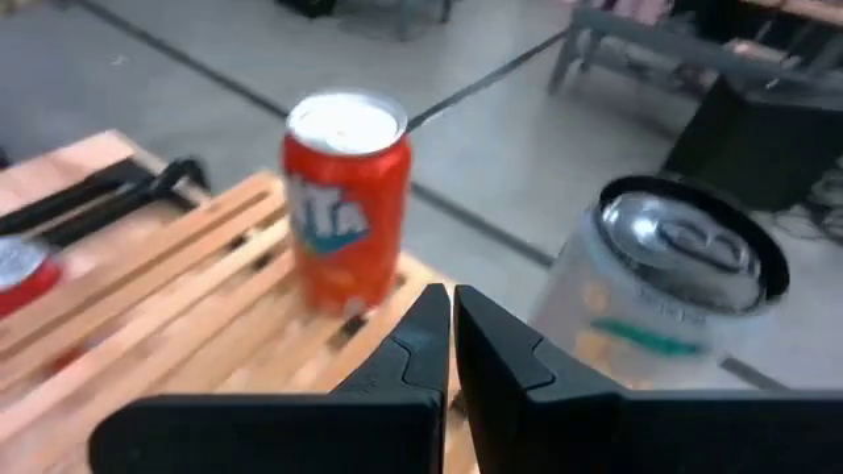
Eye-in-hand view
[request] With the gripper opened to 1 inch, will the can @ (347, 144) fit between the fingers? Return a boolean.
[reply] False
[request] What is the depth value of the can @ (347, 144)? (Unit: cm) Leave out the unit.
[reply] 19.2
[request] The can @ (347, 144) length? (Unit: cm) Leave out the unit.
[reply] 12.6
